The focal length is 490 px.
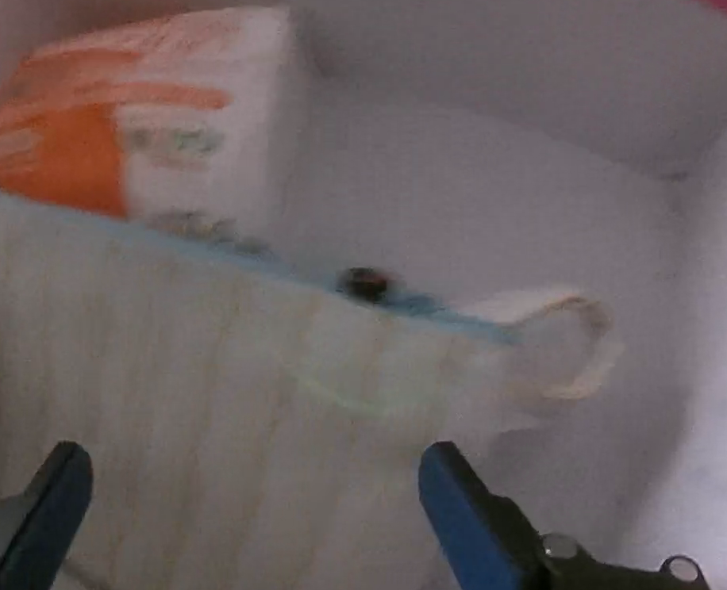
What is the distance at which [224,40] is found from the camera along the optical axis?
14.5cm

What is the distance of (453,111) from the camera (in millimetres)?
173

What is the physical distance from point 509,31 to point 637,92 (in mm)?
43

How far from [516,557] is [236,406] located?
89mm

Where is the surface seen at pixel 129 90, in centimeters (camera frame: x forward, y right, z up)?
(12.5, -6.7, 6.3)

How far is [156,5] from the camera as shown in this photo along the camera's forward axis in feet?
0.51

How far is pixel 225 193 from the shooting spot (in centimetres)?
12.9

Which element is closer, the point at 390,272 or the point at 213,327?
the point at 213,327

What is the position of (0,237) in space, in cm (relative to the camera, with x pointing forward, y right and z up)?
(13.5, -12.4, 2.2)

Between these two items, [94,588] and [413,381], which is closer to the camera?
[413,381]

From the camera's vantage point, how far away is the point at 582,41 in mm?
117

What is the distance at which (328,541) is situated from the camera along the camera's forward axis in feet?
0.43

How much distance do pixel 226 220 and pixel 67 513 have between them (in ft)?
0.29

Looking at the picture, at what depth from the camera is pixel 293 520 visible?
0.438 feet

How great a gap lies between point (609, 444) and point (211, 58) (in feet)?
0.61

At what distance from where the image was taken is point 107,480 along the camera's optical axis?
0.14 metres

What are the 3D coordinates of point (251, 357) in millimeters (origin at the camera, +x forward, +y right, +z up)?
(132, -31, -17)

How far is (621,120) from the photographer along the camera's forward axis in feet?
0.45

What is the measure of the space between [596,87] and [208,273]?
5.18 inches

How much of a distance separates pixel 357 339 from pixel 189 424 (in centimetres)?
5.8

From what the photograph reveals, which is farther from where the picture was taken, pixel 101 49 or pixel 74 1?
pixel 74 1
